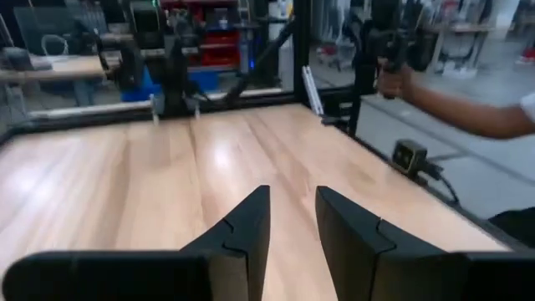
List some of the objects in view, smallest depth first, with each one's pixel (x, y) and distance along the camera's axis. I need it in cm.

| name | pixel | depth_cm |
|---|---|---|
| black square camera | [408, 155] | 45.9 |
| wooden desk | [140, 185] | 46.1 |
| computer monitor | [147, 22] | 50.8 |

